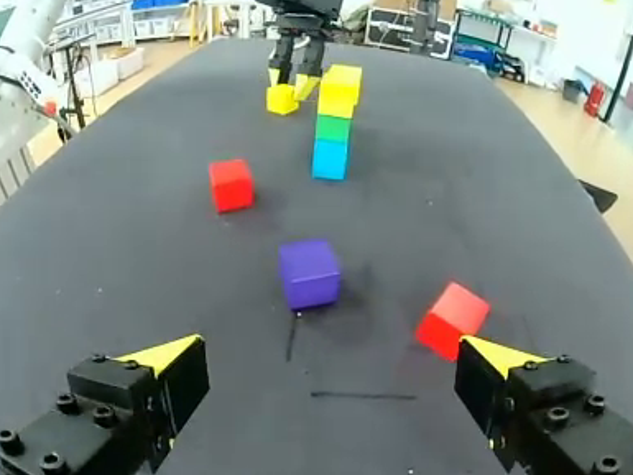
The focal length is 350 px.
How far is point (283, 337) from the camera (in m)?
0.192
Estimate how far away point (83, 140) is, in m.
0.341
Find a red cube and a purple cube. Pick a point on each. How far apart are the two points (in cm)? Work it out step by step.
Red cube: at (451, 319), depth ≈ 17.9 cm
Purple cube: at (309, 273), depth ≈ 19.6 cm
Gap across the image ≈ 8.2 cm
Depth gap = 19.6 - 17.9 = 1.7 cm
Straight-line distance = √(gap across the image² + depth gap²) = √(8.2² + 1.7²) = 8.4 cm
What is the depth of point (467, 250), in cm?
26.6
